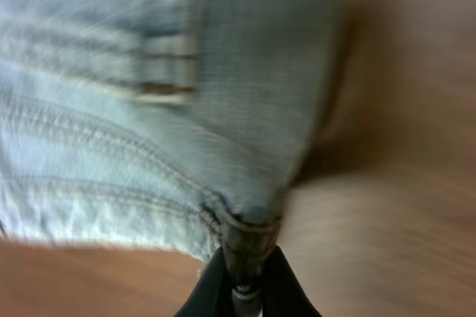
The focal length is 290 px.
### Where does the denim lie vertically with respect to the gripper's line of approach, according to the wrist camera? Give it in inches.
up: 1.7 inches

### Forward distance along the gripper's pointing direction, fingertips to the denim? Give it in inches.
around 2.0 inches

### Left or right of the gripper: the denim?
left

